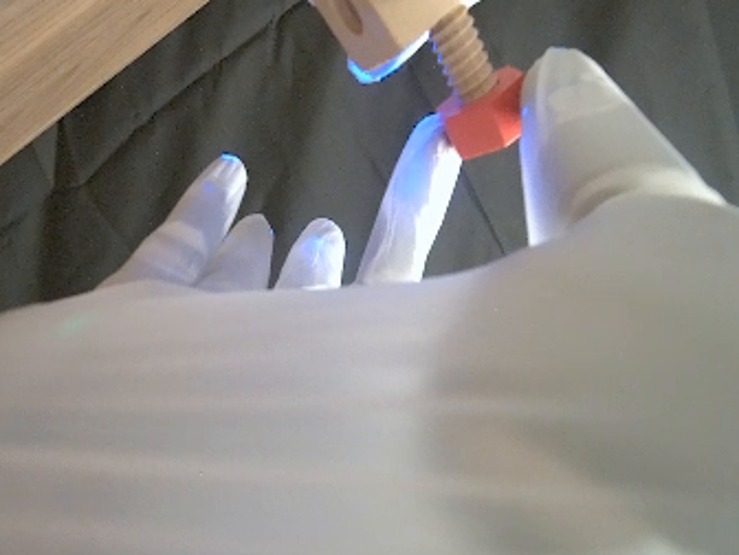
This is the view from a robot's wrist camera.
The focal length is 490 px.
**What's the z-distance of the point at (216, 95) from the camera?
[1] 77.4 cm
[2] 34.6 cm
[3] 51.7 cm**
3

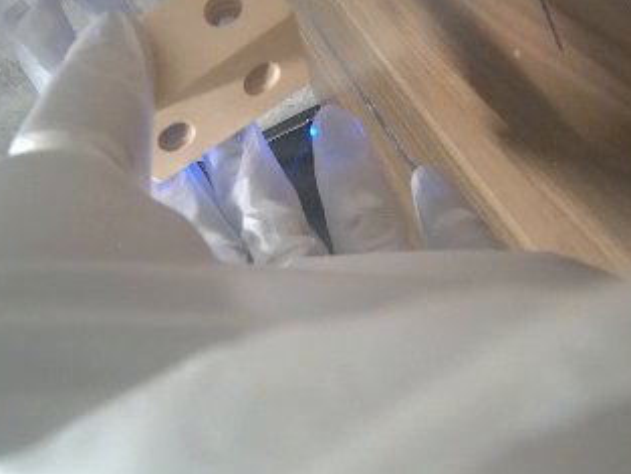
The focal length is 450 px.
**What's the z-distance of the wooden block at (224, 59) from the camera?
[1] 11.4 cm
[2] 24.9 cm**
1

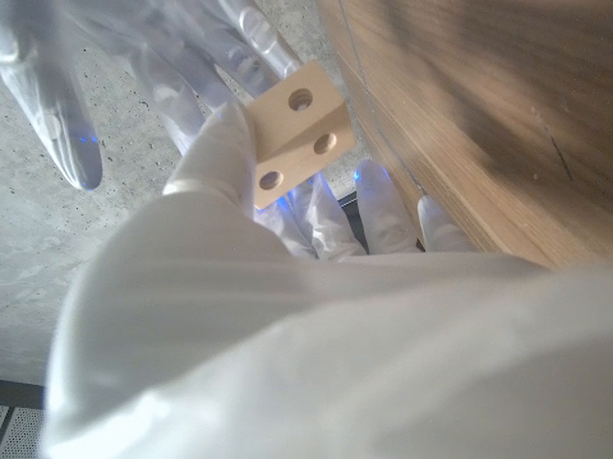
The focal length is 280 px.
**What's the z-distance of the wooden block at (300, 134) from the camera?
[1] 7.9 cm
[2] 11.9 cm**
2

